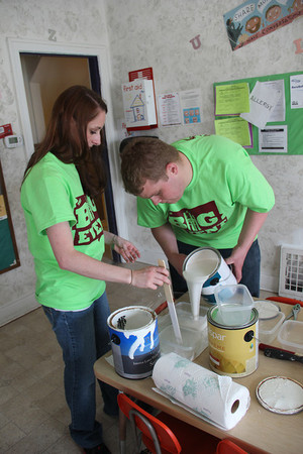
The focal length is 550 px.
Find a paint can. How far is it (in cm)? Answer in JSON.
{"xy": [134, 341], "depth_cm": 160.6}
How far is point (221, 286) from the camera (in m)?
1.81
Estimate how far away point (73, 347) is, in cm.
202.4
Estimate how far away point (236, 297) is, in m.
1.80
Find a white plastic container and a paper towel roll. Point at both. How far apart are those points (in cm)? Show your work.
White plastic container: at (187, 332), depth ≈ 184.4 cm
Paper towel roll: at (201, 390), depth ≈ 149.0 cm
Difference across the image ≈ 9.3 cm
Depth difference = 184.4 - 149.0 = 35.4 cm
Straight-line distance = √(difference across the image² + depth difference²) = √(9.3² + 35.4²) = 36.6 cm
